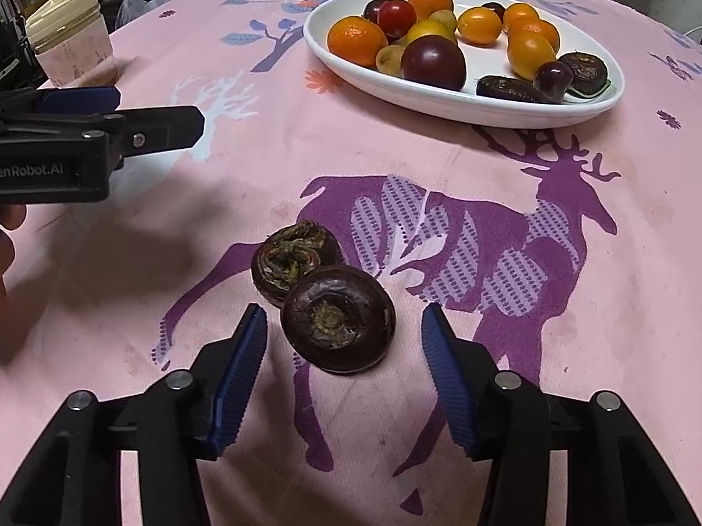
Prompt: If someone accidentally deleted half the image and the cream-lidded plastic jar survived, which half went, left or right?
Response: right

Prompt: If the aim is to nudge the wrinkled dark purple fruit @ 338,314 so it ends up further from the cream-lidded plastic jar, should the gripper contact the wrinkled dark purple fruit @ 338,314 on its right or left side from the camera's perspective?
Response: left

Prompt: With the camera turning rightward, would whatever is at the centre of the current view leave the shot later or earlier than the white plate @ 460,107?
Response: earlier

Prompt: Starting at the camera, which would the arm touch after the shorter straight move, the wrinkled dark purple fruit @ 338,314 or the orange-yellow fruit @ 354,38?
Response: the wrinkled dark purple fruit

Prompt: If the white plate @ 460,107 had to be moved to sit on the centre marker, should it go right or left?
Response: left

